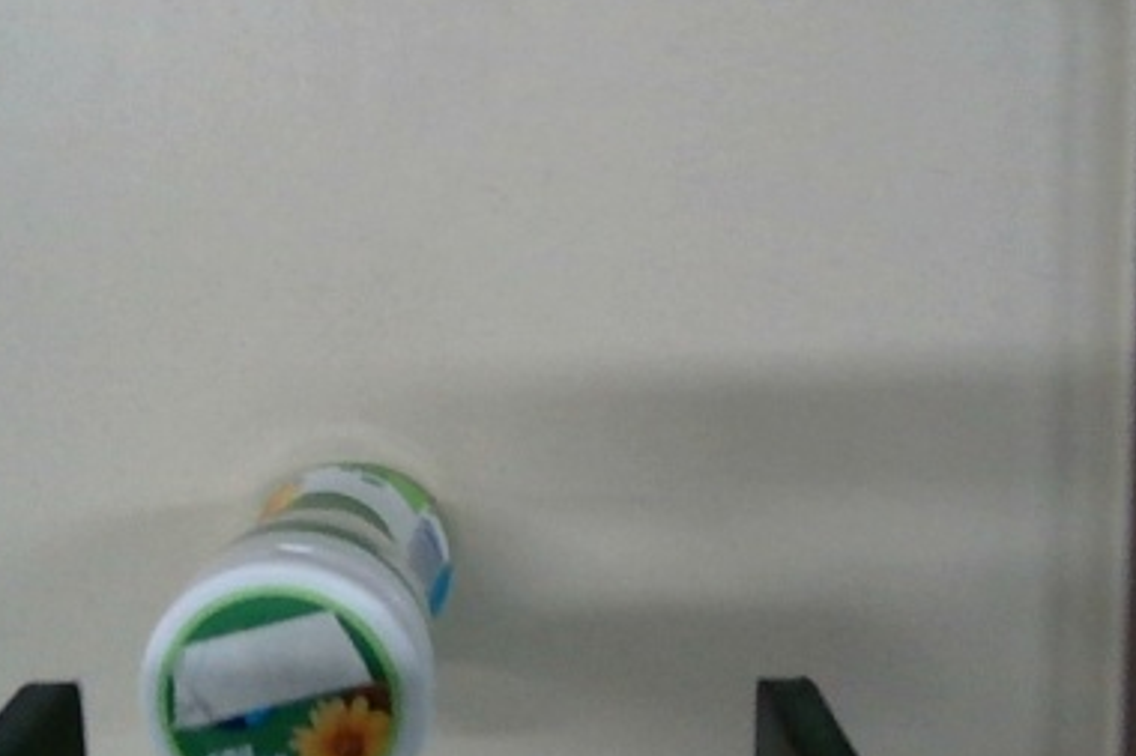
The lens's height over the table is 28.9 centimeters.
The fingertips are 14.0 centimeters off the table.
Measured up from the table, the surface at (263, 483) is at 0.0 centimeters.
